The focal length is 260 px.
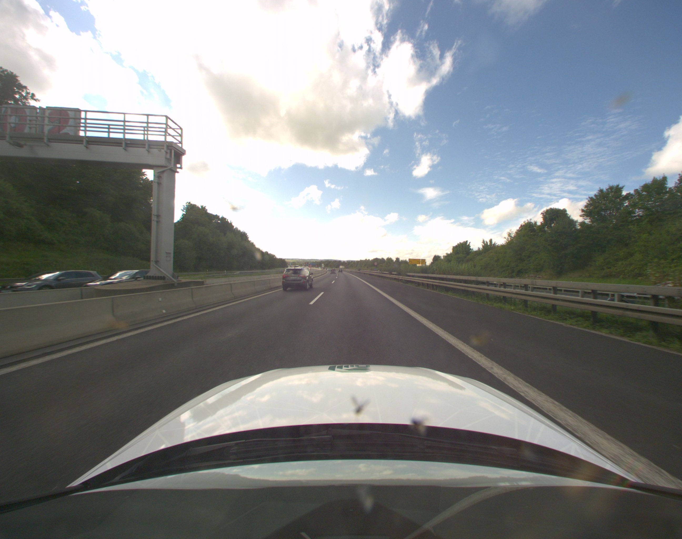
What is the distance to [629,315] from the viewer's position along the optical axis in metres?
5.78

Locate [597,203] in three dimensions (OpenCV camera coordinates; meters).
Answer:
(34.97, -8.91, 35.46)

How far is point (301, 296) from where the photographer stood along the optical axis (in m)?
15.0

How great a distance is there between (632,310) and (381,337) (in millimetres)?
5733

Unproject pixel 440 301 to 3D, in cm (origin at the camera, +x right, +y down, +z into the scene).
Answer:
(443, 155, 1194)

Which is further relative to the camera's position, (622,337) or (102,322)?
(102,322)

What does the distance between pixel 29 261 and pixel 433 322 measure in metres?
47.3

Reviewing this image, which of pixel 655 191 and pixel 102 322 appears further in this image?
pixel 655 191

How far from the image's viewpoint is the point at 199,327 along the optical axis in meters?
6.93

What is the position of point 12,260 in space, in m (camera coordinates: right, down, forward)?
(-38.61, -0.82, 29.56)

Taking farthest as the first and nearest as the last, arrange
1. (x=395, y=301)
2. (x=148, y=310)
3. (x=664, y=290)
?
(x=395, y=301), (x=148, y=310), (x=664, y=290)

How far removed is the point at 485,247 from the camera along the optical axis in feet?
243

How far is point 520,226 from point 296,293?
58.4m

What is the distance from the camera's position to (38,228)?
37.4 m

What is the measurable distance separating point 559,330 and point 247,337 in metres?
7.46

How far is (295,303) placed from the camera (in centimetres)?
1179

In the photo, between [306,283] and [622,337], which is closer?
[622,337]

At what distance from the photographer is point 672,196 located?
27.4m

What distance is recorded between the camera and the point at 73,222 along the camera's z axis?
1758 inches

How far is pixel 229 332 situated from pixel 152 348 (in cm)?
156

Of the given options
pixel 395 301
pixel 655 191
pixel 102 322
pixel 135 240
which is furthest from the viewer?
pixel 135 240

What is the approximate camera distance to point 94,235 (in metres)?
47.2

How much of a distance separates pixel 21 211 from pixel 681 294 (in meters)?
61.0
